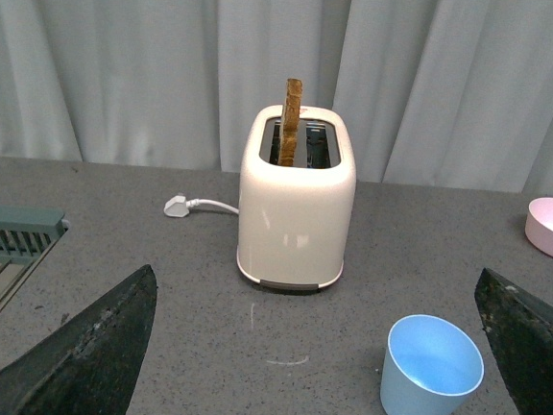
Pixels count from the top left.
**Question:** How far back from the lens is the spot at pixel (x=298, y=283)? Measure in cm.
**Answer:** 46.5

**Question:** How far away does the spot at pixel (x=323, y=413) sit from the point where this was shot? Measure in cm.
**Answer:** 35.9

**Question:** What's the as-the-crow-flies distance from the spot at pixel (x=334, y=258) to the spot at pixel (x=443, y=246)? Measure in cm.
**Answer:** 21.9

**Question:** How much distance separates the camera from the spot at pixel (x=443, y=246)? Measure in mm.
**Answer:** 580

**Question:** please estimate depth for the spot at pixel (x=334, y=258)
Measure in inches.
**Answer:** 18.1

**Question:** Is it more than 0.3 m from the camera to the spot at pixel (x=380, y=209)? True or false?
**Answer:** true

